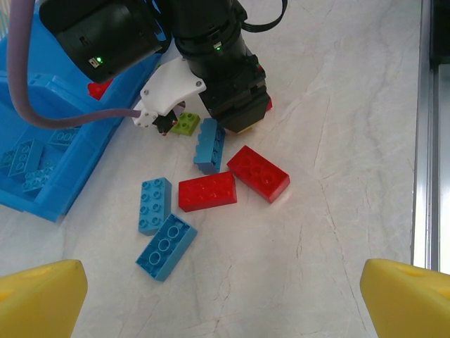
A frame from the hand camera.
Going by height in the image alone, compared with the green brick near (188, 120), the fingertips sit lower.
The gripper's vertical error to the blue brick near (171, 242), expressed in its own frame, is 0.12 metres down.
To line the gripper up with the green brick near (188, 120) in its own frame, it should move 0.05 metres to the left and 0.03 metres down.
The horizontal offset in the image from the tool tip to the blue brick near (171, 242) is 0.05 metres to the left.
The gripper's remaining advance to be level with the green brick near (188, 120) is 0.30 metres.
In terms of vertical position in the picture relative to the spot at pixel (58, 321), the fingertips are further up.
